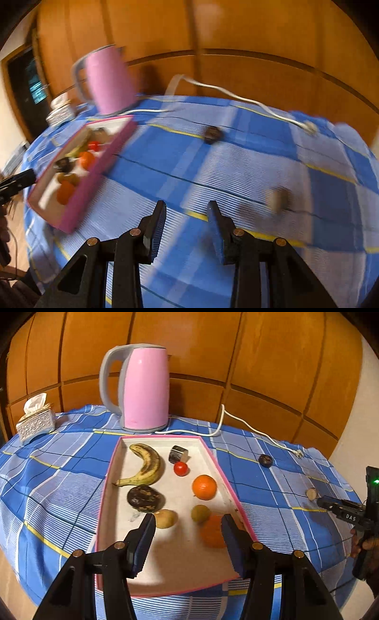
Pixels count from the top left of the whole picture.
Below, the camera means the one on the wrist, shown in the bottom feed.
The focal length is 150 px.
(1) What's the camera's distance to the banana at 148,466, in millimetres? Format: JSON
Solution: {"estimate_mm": 243}
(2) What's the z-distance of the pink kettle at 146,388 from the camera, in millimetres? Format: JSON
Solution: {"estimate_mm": 315}
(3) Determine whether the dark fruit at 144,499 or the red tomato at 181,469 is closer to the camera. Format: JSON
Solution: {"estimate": "dark fruit"}
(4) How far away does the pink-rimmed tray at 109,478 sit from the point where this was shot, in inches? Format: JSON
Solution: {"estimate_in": 8.2}
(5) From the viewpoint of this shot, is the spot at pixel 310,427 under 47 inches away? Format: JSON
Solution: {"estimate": true}
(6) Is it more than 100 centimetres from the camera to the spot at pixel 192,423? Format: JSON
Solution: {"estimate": false}
